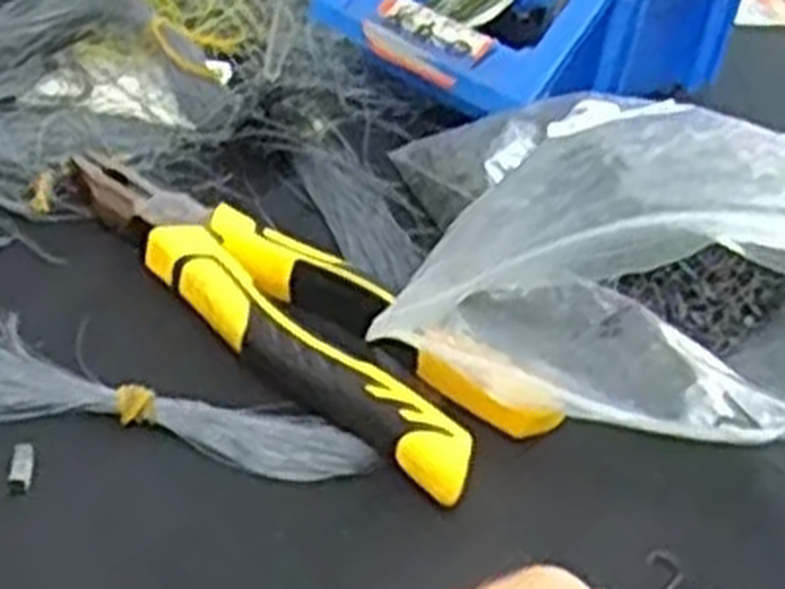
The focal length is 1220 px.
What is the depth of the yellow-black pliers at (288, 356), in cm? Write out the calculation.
Edges: (73, 156), (473, 441)
True size across the view ≈ 15.8 cm
Apparent size = sqrt((473 - 73)^2 + (441 - 156)^2) = 491 px
Depth = focal length * true size / apparent size = 1220 * 15.8 / 491 = 39.3 cm
